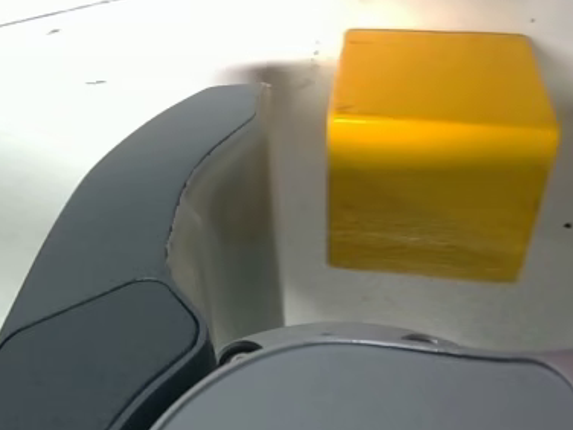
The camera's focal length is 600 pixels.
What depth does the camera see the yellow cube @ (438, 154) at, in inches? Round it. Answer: Approximately 4 in.
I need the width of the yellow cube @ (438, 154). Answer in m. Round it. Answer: Approximately 0.04 m.
